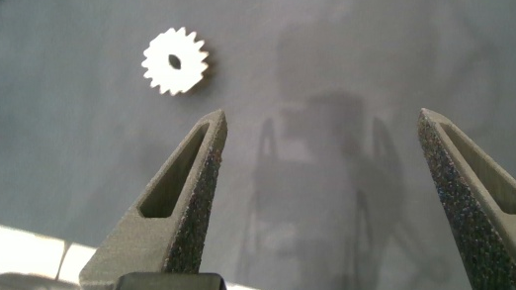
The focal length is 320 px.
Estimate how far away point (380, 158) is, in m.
0.241
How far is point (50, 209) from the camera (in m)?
0.266
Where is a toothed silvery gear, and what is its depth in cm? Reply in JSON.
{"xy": [174, 64], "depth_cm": 22.5}
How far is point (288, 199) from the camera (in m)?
0.250
